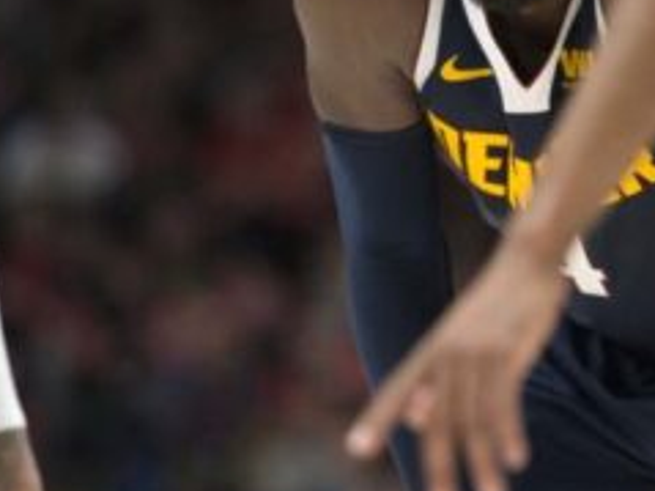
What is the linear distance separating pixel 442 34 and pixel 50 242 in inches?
734

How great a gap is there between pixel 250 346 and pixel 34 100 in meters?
3.74

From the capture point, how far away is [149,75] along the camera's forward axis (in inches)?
1237

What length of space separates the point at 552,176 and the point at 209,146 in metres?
24.2

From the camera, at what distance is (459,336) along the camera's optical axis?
645 cm

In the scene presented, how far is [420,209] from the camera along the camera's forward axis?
419 inches

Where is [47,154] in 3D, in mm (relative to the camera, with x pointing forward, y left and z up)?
(30031, 1430, 463)

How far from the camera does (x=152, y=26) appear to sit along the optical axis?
1268 inches

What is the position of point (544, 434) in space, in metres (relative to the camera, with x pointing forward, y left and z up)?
(10.89, -0.40, -0.35)

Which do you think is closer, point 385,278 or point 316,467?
point 385,278

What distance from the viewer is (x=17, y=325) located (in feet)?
91.2

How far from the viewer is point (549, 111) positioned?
33.7ft

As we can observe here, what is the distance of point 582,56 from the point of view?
10.2 m

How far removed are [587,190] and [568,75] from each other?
12.1ft

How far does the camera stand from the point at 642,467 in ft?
35.7

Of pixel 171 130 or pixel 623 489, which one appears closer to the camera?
pixel 623 489

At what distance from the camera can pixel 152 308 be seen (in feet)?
92.3

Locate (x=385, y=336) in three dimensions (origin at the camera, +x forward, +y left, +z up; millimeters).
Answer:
(10630, -104, -164)

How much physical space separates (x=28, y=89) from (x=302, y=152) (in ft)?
5.39

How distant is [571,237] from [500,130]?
3776 mm

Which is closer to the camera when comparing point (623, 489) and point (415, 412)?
point (415, 412)

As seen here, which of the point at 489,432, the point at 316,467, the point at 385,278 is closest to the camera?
the point at 489,432

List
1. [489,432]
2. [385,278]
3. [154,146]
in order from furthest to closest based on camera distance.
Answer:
1. [154,146]
2. [385,278]
3. [489,432]
